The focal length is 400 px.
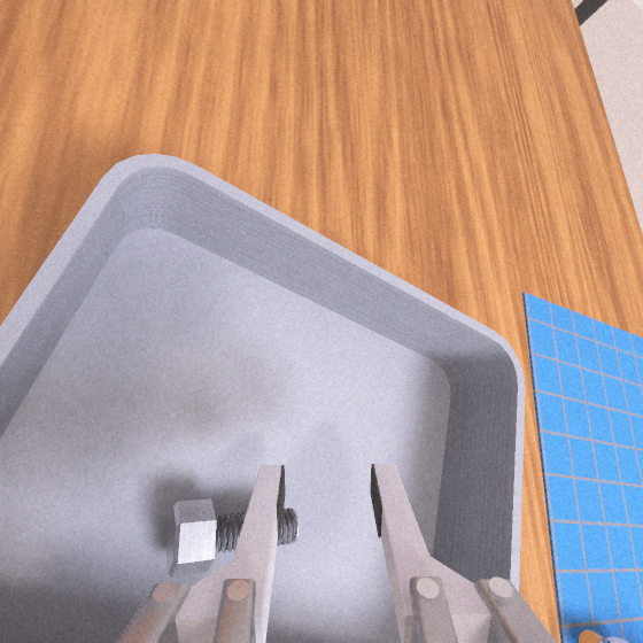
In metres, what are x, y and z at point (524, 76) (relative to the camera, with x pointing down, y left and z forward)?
(-0.227, -0.188, 0.370)

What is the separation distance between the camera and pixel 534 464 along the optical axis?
22.8cm

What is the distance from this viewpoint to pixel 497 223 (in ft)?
0.922

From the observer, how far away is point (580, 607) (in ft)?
0.689

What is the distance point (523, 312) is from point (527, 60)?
0.921 ft

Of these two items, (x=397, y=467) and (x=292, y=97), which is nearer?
(x=397, y=467)

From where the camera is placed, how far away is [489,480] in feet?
0.550

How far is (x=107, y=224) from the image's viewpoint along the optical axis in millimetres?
128

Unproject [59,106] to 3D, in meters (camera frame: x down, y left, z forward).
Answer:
(-0.088, 0.108, 0.163)

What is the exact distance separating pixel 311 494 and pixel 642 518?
23.7 centimetres

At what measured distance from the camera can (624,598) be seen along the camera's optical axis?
0.227 meters

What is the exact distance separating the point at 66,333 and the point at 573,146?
435 millimetres

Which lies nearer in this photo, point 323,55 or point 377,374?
point 377,374

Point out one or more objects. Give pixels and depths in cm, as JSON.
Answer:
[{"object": "tray", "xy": [227, 381], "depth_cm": 15.9}, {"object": "bolt", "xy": [204, 533], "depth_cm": 12.3}]

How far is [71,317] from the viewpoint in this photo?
138 mm

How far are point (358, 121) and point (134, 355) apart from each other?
7.54 inches

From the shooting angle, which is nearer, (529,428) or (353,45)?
(529,428)

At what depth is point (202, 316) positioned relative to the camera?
16.2 cm
